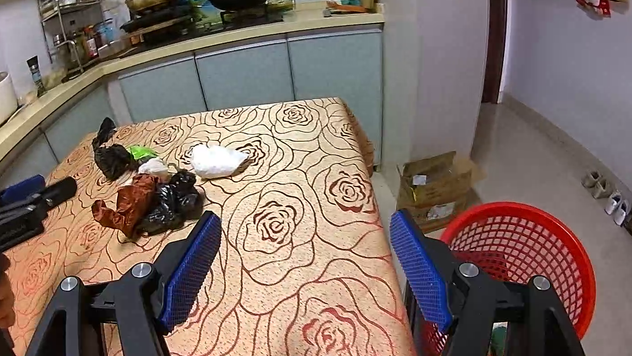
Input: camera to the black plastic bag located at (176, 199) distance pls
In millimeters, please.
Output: 296 mm
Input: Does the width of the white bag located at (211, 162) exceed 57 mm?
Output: no
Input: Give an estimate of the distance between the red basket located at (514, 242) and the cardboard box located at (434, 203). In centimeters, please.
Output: 71.5 cm
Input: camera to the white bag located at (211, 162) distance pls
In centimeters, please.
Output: 35.5 cm
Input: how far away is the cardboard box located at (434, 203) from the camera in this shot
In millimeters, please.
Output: 941 mm
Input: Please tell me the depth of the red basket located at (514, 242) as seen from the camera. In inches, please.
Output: 10.4 in
